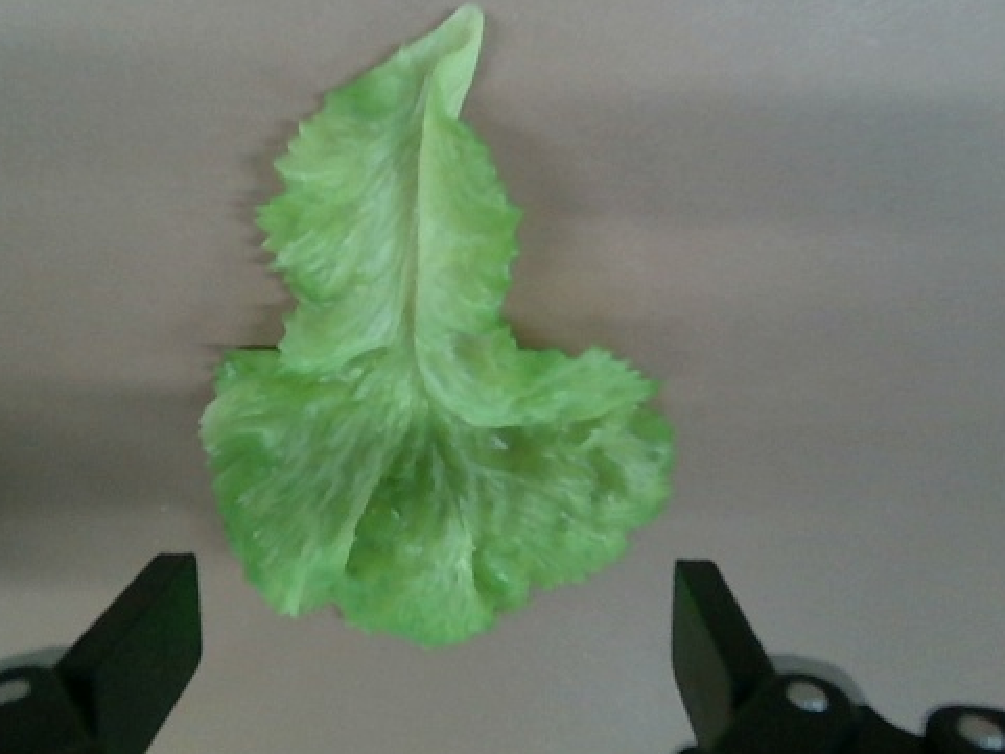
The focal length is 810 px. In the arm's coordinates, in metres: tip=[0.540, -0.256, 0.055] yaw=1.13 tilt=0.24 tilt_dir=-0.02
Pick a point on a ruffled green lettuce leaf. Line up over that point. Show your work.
Ruffled green lettuce leaf: pixel (418, 408)
Where the gripper would land: (432, 445)
Gap right in the picture ≈ -0.003 m
Gap up in the picture ≈ 0.012 m
Picture right, in the arm's axes = (cos(yaw), sin(yaw)) = (cos(1.13), sin(1.13)) = (0.427, 0.904)
Picture up, in the arm's axes = (-sin(yaw), cos(yaw)) = (-0.904, 0.427)
Move = gap right × picture right + gap up × picture up = -0.003 × (0.427, 0.904) + 0.012 × (-0.904, 0.427) = (-0.012, 0.002) m
Target = tip + move = (0.540, -0.256) + (-0.012, 0.002) = (0.528, -0.254) m
Distance to move = √((-0.012)² + 0.002²) = 0.012 m
Lined up before the move (within 0.02 m)? 0.012 < 0.02, so yes
